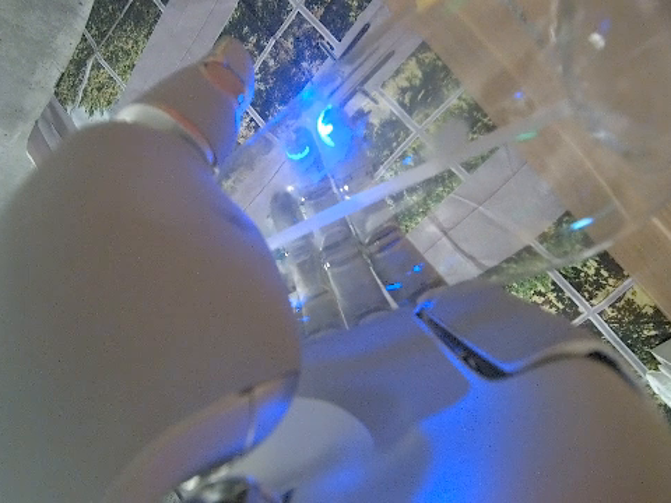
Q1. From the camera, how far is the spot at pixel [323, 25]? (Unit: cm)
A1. 60.8

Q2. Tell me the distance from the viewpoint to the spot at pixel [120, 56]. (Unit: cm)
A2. 76.1

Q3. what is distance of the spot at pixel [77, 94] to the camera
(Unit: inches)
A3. 32.0

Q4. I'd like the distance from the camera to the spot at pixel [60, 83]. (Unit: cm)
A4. 83.1

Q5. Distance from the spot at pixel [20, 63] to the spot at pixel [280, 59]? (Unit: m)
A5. 0.731

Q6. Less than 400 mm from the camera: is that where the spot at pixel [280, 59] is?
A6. No

